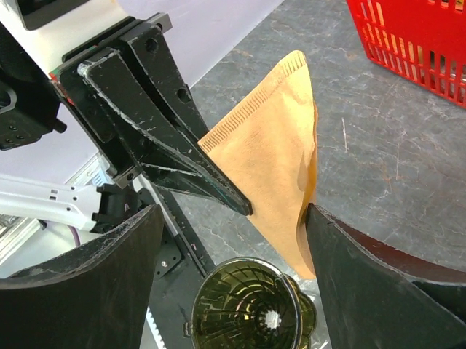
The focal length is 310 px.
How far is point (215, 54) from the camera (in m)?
0.784
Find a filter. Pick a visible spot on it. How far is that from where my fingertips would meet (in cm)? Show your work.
Where the fingertips would meet: pixel (233, 212), depth ≈ 14.9 cm
Filter: pixel (253, 313), depth ≈ 34.3 cm
Ahead = object depth - fingertip depth = 34.3 - 14.9 = 19.4 cm
Right of the fingertips ≈ 1.9 cm
Down from the fingertips ≈ 13.4 cm
Distance = √(ahead² + right² + down²) = √(19.4² + 1.9² + 13.4²) = 23.7 cm
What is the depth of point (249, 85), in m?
0.673
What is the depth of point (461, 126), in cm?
45.3
